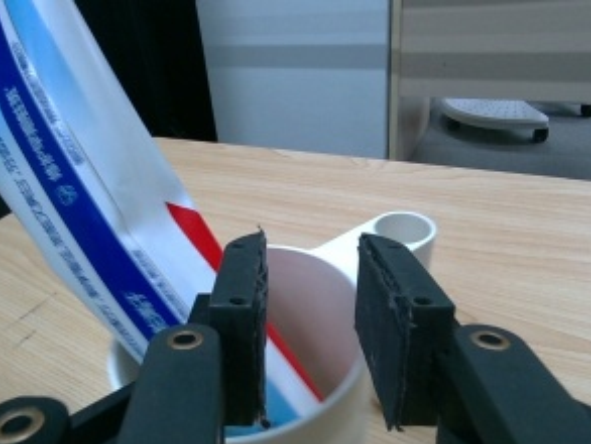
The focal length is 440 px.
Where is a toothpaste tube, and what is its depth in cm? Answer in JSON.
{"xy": [1, 59], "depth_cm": 10.2}
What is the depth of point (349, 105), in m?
1.45
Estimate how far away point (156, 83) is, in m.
1.41
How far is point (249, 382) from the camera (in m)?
0.08
